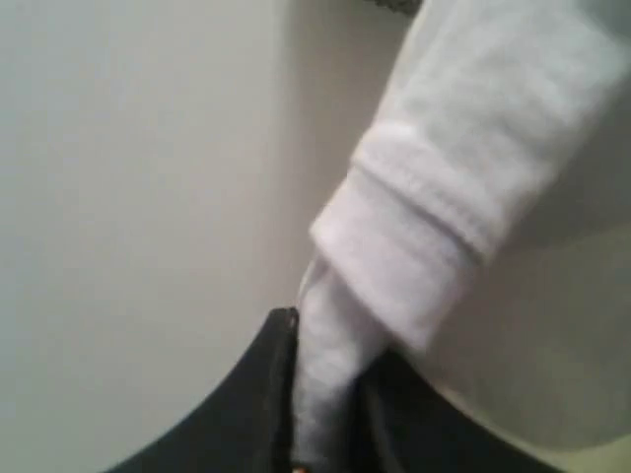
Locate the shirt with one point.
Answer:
(444, 178)

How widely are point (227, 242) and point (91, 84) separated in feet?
0.58

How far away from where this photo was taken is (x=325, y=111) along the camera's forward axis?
46.4 cm

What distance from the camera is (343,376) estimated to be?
8.6 centimetres

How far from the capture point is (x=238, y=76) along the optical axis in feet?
1.45

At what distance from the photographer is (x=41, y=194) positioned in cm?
41.5

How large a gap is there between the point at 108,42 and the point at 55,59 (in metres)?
0.04

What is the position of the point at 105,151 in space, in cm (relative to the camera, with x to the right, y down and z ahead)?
(-18.0, -5.5, 42.2)

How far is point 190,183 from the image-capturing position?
1.448 ft

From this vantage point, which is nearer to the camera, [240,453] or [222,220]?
[240,453]

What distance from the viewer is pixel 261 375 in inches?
3.33

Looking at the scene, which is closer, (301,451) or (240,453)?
(240,453)

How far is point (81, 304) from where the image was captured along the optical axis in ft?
1.42

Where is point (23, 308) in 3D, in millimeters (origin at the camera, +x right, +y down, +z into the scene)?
(-250, 81, 422)

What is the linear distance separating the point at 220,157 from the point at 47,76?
15.4 cm

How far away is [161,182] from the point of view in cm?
43.6

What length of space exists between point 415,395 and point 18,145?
0.43 meters

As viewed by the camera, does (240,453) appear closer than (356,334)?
Yes
